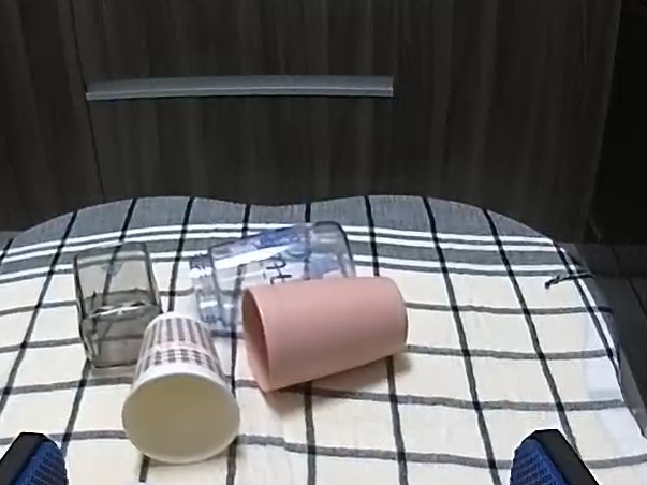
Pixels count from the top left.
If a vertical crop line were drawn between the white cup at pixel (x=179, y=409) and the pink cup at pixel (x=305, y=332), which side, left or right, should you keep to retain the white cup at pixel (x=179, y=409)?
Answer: Left
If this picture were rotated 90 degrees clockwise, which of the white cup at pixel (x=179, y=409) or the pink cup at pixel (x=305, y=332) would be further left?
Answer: The white cup
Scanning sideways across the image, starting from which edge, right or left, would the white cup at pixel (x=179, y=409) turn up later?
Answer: Right
